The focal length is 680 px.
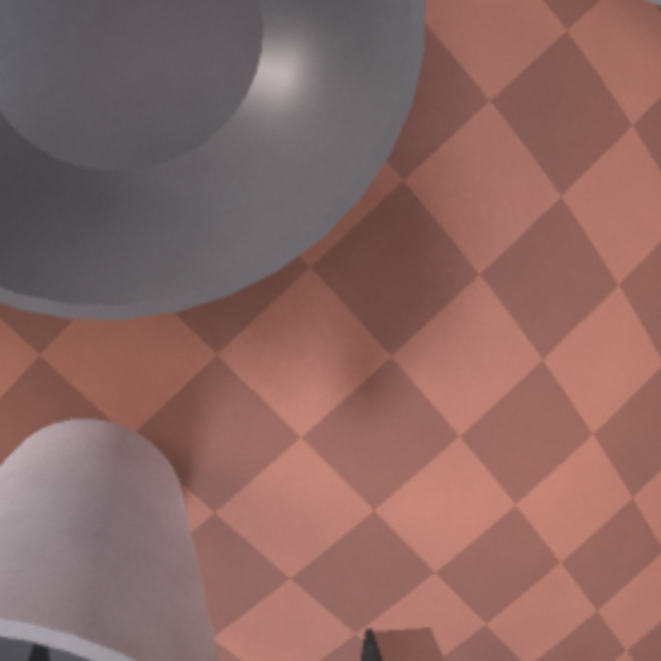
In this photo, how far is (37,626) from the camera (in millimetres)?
73

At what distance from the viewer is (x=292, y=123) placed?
0.483 feet

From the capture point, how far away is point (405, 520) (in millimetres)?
192

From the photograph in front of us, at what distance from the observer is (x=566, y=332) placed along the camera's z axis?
18.7 centimetres

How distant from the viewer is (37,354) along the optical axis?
160 mm

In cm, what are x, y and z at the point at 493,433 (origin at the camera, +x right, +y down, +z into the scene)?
(4.8, 2.9, 19.1)

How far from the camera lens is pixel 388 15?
131 millimetres

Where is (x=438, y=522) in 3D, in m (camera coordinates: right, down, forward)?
(0.033, 0.056, 0.195)

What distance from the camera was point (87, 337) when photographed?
0.532ft

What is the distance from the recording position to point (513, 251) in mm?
178

